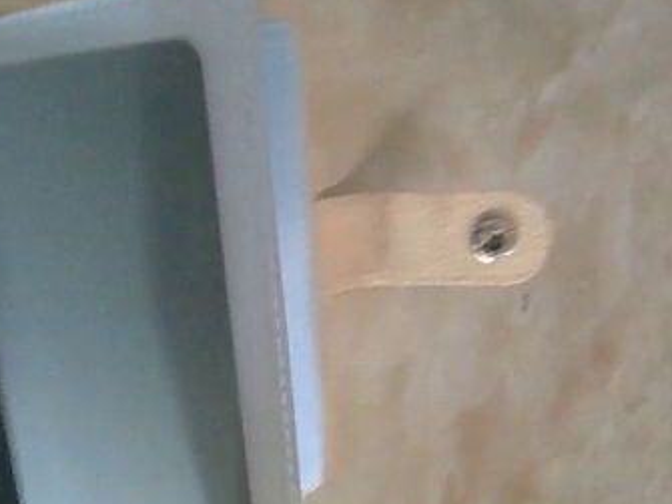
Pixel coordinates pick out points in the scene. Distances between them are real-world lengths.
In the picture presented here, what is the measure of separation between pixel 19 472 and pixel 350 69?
111 mm

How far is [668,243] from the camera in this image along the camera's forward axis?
1.095 feet

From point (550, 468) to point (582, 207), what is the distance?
9.2 cm

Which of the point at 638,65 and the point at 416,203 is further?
the point at 638,65

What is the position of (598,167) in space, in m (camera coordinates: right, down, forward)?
(0.092, -0.029, 0.278)

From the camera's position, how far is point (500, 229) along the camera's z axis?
17.7 centimetres

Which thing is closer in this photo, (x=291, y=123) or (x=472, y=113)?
(x=291, y=123)

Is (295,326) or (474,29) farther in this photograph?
(474,29)

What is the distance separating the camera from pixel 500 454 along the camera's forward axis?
0.246 meters

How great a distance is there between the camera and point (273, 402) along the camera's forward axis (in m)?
0.090

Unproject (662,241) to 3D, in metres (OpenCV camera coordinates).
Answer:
(0.137, -0.004, 0.330)

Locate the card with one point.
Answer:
(95, 320)

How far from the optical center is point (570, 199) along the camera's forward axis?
0.870 feet

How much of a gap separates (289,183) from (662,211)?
22.4 centimetres

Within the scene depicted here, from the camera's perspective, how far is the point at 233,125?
0.085 meters

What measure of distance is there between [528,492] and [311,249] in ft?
0.454

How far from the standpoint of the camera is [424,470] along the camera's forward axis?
21.7 centimetres

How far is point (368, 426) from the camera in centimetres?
19.7
